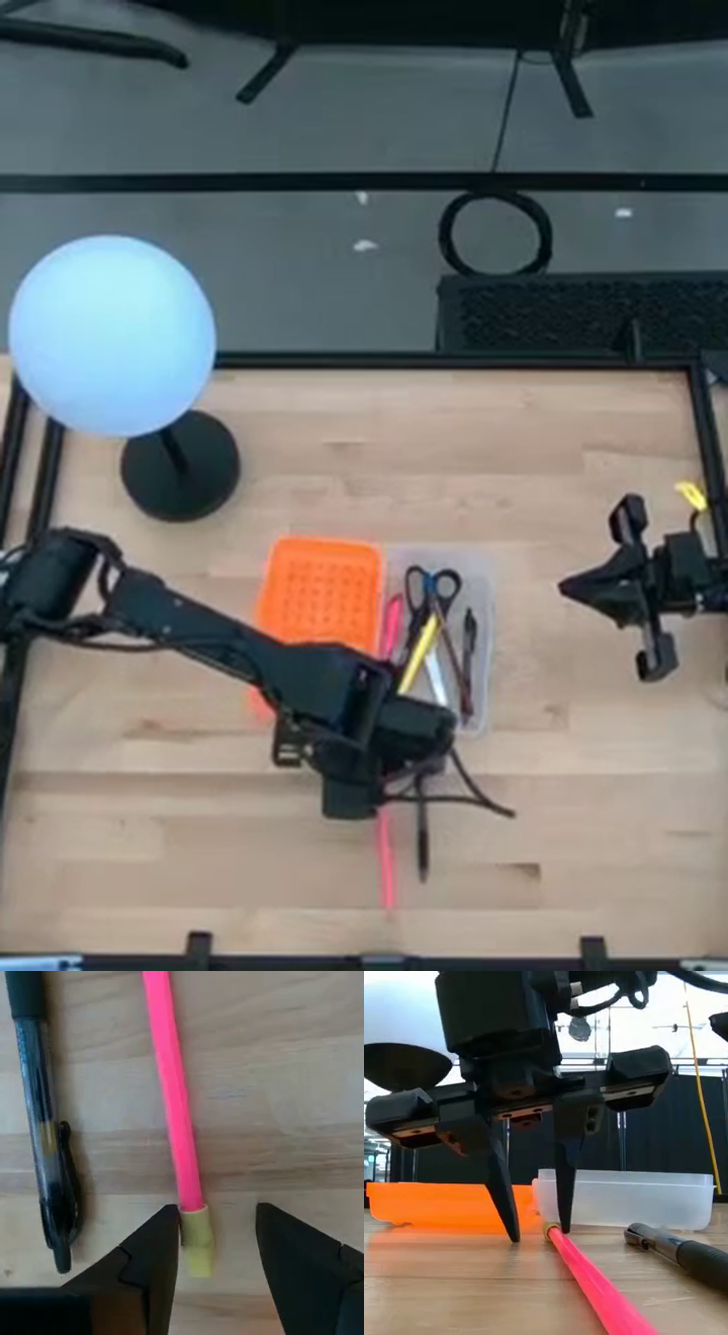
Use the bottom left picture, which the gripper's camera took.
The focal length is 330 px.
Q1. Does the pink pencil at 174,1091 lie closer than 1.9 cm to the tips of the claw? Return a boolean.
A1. False

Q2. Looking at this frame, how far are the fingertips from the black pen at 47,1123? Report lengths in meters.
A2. 0.060 m.

